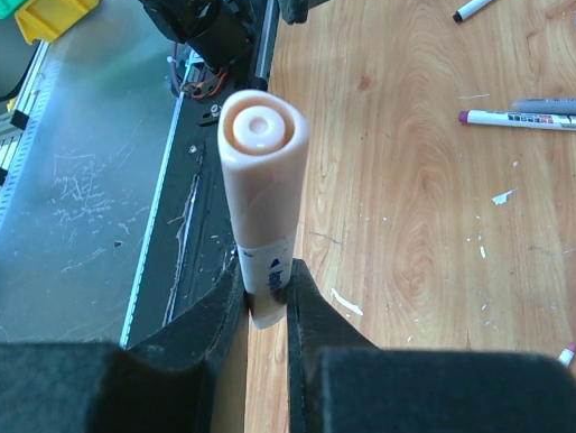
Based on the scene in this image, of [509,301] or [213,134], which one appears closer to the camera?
[509,301]

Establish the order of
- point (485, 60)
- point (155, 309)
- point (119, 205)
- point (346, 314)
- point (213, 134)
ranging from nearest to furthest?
1. point (346, 314)
2. point (485, 60)
3. point (155, 309)
4. point (213, 134)
5. point (119, 205)

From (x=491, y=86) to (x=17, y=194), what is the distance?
68.2 cm

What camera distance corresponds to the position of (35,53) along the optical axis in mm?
900

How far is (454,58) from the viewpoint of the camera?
37.5 centimetres

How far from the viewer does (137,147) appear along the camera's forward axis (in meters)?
0.563

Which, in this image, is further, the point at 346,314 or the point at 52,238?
the point at 52,238

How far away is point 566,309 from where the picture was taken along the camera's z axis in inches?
10.48

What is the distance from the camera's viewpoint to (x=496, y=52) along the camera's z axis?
0.357m

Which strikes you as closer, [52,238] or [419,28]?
[419,28]

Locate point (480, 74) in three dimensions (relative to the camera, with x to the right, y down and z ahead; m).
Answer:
(0.159, -0.117, 0.357)

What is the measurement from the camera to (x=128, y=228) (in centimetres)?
50.9

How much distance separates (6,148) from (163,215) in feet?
1.581

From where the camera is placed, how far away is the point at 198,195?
46.8cm

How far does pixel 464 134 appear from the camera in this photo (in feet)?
1.129

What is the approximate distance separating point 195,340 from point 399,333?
25.7cm

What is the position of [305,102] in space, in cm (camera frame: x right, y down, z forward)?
(1.8, -11.6, 44.5)

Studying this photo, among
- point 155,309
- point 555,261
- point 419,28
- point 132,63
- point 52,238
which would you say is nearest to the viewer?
point 555,261

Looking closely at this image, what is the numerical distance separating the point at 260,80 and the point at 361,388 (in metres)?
0.488

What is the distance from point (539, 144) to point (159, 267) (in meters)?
0.363

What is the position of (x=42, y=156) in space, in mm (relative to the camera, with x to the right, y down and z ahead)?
(-392, -96, 690)

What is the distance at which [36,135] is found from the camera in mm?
731

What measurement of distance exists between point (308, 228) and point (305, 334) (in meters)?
0.301
